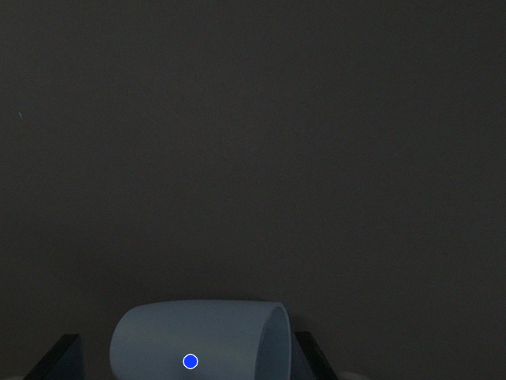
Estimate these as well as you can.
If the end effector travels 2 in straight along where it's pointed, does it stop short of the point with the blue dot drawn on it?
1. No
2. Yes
1. No
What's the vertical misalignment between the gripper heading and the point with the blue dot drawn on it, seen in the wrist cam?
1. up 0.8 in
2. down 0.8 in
2. down 0.8 in
